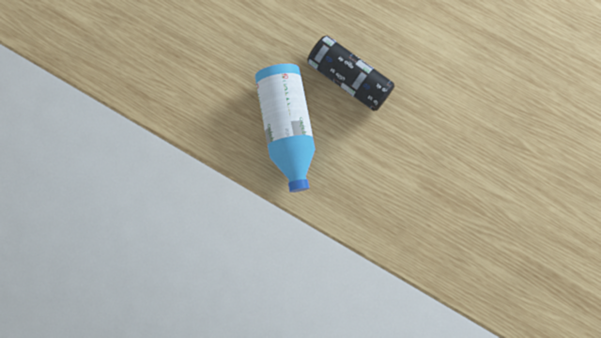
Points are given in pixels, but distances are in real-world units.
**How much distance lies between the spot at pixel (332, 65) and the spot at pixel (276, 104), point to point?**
10.9 cm

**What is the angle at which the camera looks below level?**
79 deg

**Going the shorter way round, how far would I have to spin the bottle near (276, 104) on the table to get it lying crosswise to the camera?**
79 deg

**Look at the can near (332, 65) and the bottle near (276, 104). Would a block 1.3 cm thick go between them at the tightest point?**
yep

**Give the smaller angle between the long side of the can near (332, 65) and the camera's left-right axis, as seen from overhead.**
37 deg

